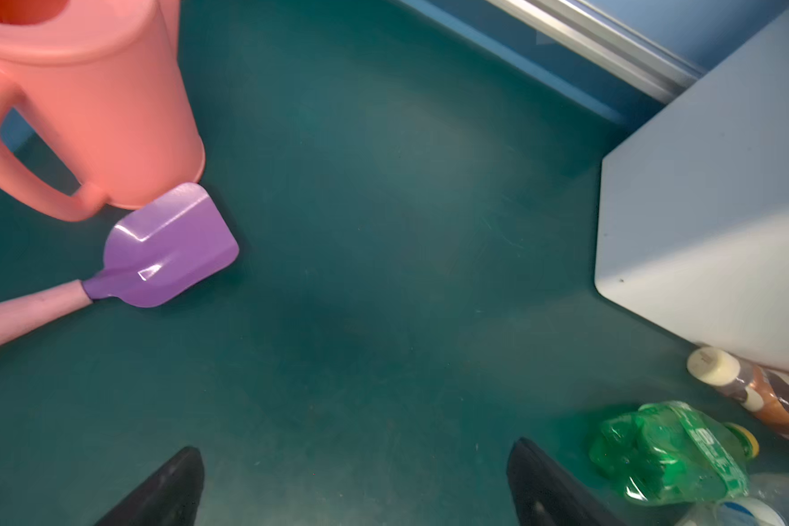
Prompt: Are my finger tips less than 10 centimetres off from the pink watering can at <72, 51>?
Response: no

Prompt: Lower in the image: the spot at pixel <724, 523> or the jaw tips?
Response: the spot at pixel <724, 523>

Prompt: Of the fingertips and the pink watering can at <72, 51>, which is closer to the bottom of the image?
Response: the fingertips

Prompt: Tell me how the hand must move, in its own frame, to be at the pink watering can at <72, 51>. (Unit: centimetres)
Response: left 12.2 centimetres / up 11.2 centimetres / forward 10.1 centimetres

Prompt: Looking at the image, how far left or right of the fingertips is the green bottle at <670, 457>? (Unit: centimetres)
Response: right 22.9 centimetres

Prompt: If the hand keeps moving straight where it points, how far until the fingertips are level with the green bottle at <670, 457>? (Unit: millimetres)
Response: roughly 74 millimetres

